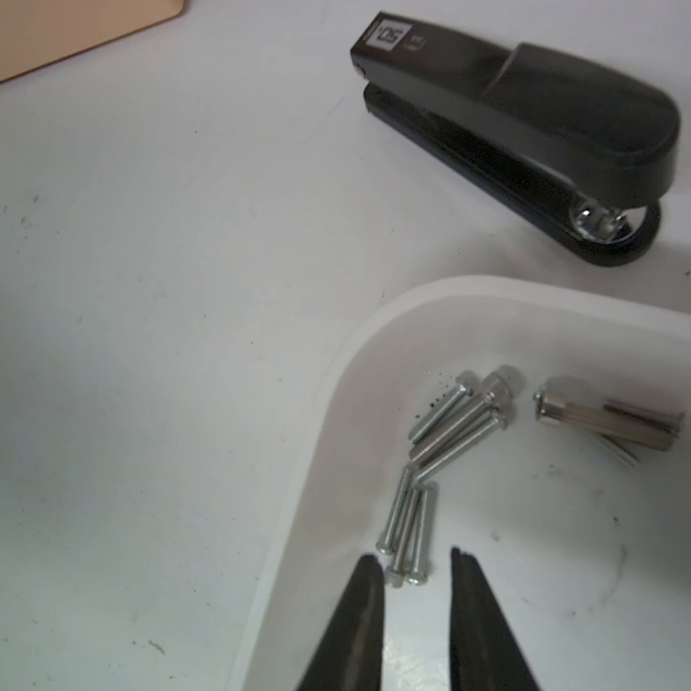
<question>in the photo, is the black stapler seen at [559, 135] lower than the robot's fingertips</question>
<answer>no</answer>
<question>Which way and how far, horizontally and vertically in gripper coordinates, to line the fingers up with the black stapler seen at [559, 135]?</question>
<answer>right by 1.9 inches; up by 3.1 inches</answer>
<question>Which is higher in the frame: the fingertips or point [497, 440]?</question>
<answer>point [497, 440]</answer>
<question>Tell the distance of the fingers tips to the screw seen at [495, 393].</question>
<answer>~3.7 inches</answer>
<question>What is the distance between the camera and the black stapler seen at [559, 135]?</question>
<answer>~5.3 inches</answer>
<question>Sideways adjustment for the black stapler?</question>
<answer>right by 1.9 inches</answer>
